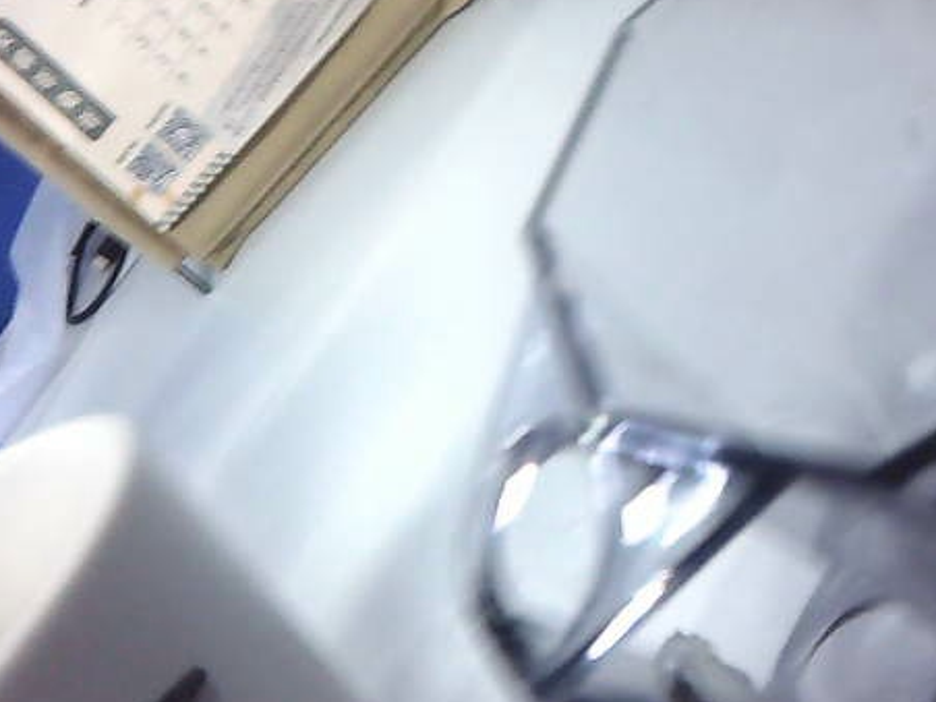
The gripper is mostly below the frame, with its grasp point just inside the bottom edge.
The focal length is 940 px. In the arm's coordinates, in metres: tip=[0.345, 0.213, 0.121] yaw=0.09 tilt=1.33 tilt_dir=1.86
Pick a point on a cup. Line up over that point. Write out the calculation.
Cup: at (823, 278)
Going straight down, the gripper lands: below the image
Offset right in the image ≈ 0.020 m
Offset up in the image ≈ 0.113 m
Image right, in the arm's axes = (cos(yaw), sin(yaw)) = (cos(0.09), sin(0.09)) = (0.996, 0.090)
Image up, in the arm's axes = (-sin(yaw), cos(yaw)) = (-0.090, 0.996)
Move = offset right * image right + offset up * image up = 0.020 * (0.996, 0.090) + 0.113 * (-0.090, 0.996) = (0.010, 0.114) m
New position = tip + move = (0.345, 0.213) + (0.010, 0.114) = (0.355, 0.327) m
Distance to move = sqrt(0.010^2 + 0.114^2) = 0.114 m
Lined up to begin with (within 0.02 m)? 0.114 >= 0.02, so no
